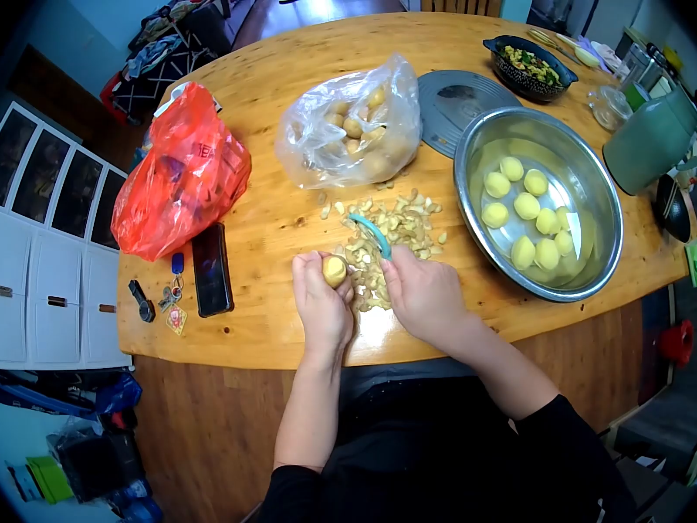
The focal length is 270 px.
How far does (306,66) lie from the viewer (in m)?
0.539

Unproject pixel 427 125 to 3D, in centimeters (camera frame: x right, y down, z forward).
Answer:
(14.7, -25.5, 44.0)

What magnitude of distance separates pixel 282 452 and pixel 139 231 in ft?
1.428

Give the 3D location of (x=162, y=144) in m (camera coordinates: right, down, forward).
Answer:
(-0.311, -0.198, 0.337)

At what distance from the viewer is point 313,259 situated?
330 millimetres

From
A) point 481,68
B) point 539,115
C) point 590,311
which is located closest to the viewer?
point 539,115

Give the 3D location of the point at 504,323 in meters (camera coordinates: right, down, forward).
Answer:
(0.240, 0.094, 0.356)

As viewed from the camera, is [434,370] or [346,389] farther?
[346,389]

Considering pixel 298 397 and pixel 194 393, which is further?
pixel 194 393

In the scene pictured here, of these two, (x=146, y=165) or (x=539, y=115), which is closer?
(x=539, y=115)

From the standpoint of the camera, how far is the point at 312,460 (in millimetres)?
329

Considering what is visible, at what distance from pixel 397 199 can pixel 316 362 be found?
0.278 metres

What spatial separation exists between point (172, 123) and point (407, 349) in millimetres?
522

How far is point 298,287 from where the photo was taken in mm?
331

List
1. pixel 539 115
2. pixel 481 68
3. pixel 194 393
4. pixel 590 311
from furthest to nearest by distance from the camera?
1. pixel 194 393
2. pixel 481 68
3. pixel 590 311
4. pixel 539 115

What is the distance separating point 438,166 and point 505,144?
141mm

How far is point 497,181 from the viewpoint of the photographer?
35.8cm

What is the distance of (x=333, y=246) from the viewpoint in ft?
1.421

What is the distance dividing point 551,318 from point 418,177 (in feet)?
1.081

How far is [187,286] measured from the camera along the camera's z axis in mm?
467

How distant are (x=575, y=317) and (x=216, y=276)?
0.649 metres

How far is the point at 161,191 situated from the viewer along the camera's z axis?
1.283 feet

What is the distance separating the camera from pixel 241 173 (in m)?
0.471
